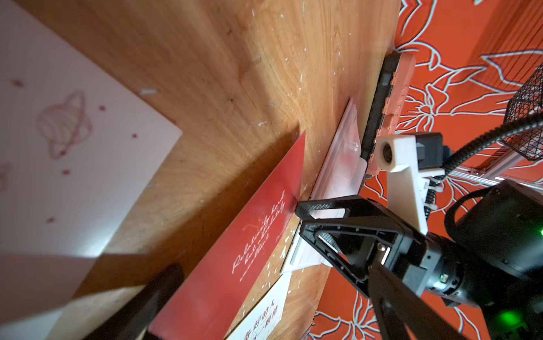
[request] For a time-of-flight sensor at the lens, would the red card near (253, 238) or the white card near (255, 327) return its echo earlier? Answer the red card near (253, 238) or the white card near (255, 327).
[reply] the red card
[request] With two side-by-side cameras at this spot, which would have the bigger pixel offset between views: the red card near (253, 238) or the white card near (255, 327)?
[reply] the red card
